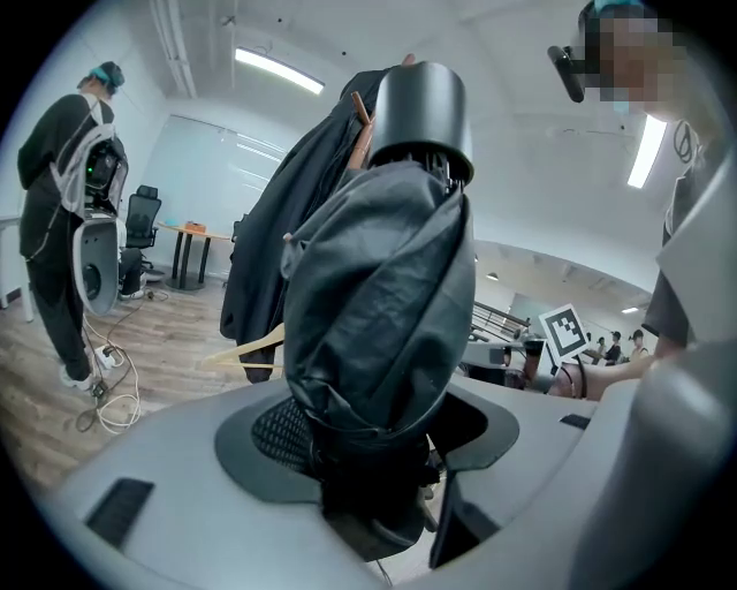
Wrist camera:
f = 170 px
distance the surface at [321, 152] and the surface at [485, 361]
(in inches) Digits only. 21.9
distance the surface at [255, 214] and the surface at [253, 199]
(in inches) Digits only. 119.7
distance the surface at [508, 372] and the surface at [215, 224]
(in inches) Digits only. 140.0
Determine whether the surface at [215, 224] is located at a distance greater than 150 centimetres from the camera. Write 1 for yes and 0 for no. 1
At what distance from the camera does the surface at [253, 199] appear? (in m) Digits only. 2.433
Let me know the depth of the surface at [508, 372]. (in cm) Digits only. 19.7
